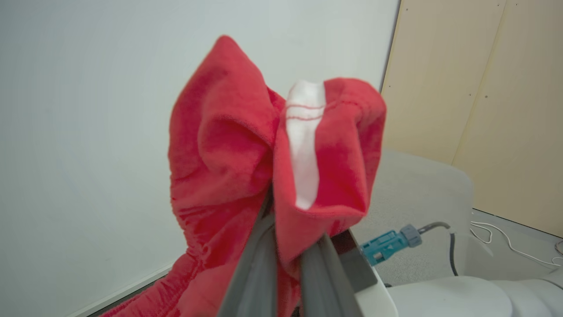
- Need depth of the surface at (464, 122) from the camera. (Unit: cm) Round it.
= 133
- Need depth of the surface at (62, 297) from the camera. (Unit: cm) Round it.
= 52
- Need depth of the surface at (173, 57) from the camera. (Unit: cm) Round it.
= 56
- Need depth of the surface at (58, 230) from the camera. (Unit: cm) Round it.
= 48
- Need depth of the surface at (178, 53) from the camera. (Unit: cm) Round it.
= 57
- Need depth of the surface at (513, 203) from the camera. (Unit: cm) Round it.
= 122
